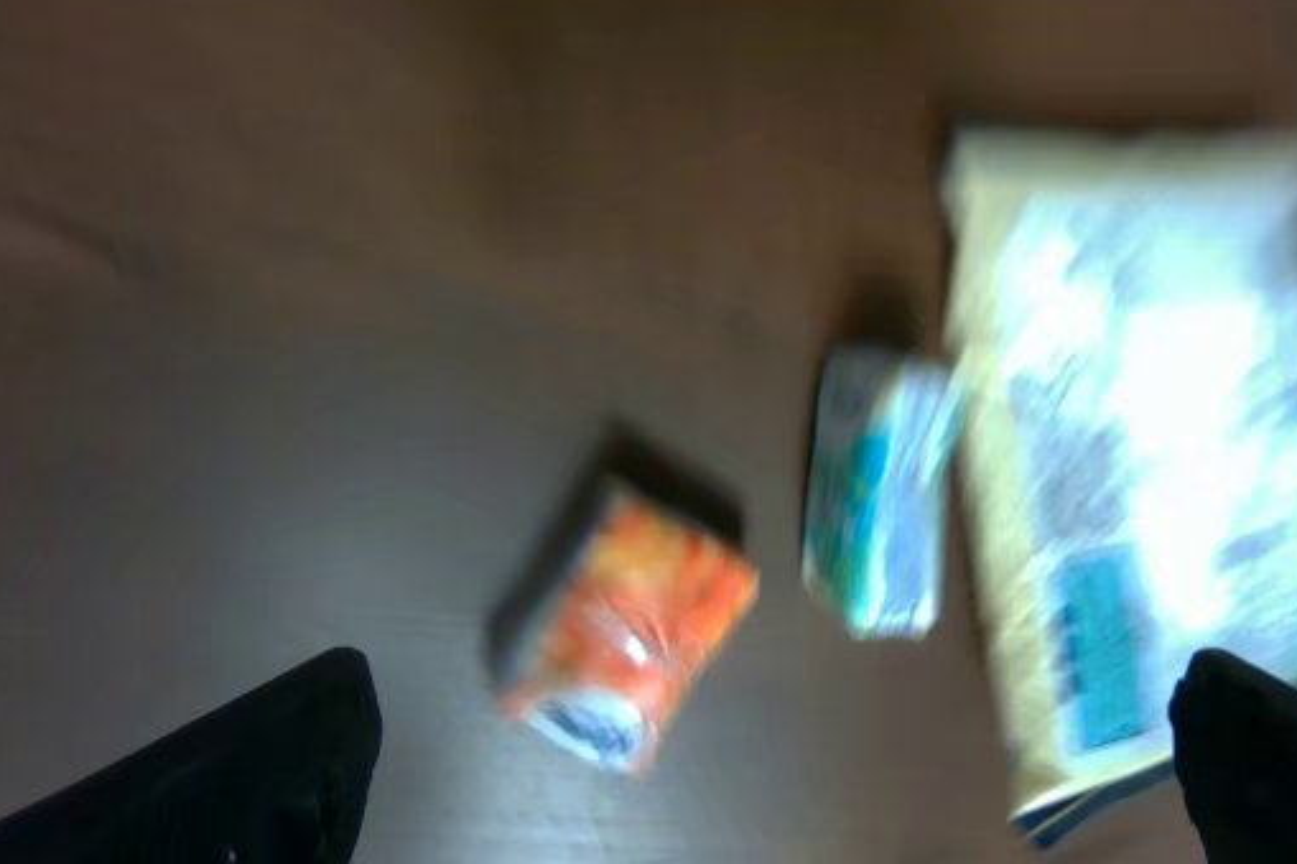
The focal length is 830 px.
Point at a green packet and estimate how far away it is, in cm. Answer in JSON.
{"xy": [890, 393], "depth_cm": 22.6}
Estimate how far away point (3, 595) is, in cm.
22.1
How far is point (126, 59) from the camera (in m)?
0.208
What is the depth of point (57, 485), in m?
0.220
